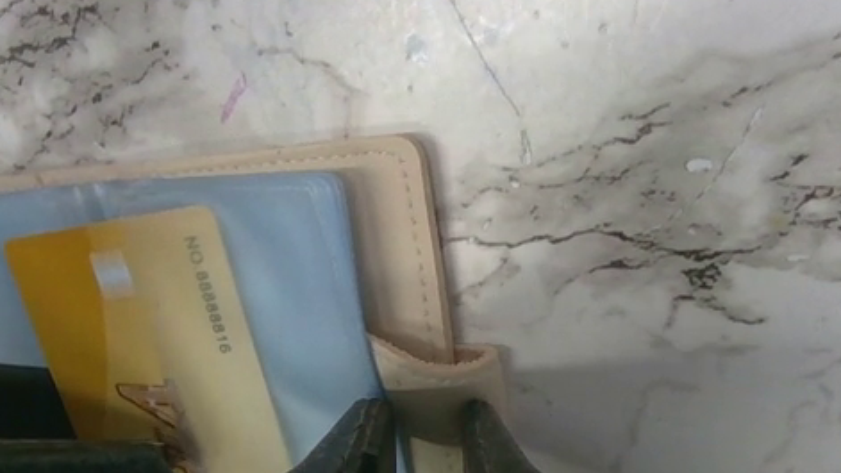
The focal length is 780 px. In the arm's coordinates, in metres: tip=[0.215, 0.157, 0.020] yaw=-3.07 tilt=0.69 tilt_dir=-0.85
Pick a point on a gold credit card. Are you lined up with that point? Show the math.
Gold credit card: pixel (125, 281)
Spot straight below the gripper: (433, 413)
Error right in the image ≈ -0.066 m
Error up in the image ≈ 0.023 m
Image right, in the arm's axes = (cos(yaw), sin(yaw)) = (cos(-3.07), sin(-3.07)) = (-0.997, -0.072)
Image up, in the arm's axes = (-sin(yaw), cos(yaw)) = (0.072, -0.997)
Move = error right · image right + error up · image up = -0.066 · (-0.997, -0.072) + 0.023 · (0.072, -0.997) = (0.067, -0.018) m
Goal = tip + move = (0.215, 0.157) + (0.067, -0.018) = (0.282, 0.139) m
Length of the move = √(0.067² + (-0.018)²) = 0.069 m
Lined up (within 0.02 m)? 0.069 ≥ 0.02, so no
